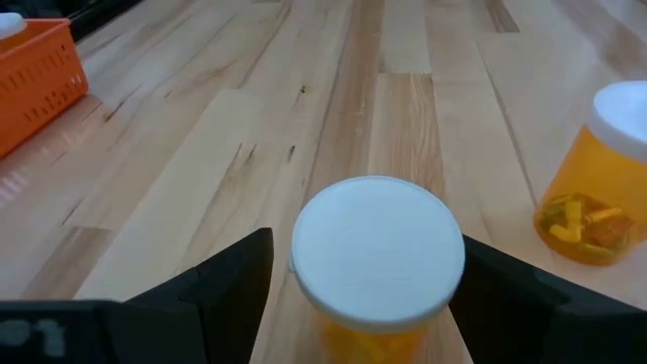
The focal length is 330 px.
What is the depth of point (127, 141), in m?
0.24
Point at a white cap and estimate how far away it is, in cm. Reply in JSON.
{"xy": [378, 246], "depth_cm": 8.1}
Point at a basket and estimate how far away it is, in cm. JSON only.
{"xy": [43, 82], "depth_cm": 24.8}
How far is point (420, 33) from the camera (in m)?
0.32
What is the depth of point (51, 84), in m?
0.25
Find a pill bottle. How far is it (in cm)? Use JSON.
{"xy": [591, 210], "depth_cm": 12.9}
